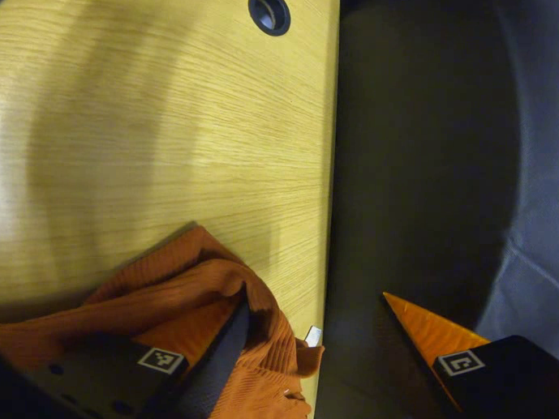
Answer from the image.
For my depth test, please say which of point (161, 252) and point (433, 374) is the farther object. Answer in JSON.
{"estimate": "point (161, 252)"}
Report the depth value at point (527, 196). Answer in mm. Roughly is fine. Answer in JSON.
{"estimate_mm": 137}
What's the as-the-crow-flies distance from point (161, 252) to point (527, 196) in mm? Roughly is fine. Answer in JSON.
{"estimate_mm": 267}
distance point (433, 374) and point (208, 309)
Answer in mm. Roughly is fine. Answer in JSON.
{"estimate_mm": 109}
distance from camera to point (208, 309) in mm? Roughly is fine. Answer in JSON.
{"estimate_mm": 125}
